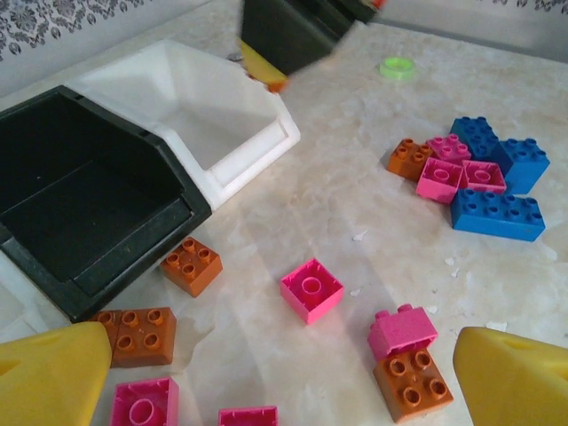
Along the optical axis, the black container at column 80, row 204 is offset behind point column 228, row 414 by 12.9 centimetres.
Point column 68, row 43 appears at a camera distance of 50.2 centimetres.
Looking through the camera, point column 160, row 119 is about 40.1 centimetres away.
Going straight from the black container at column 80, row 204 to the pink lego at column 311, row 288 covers 22.5 centimetres.
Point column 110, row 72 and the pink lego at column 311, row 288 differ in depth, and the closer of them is the pink lego at column 311, row 288.
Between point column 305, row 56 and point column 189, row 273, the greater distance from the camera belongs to point column 189, row 273.
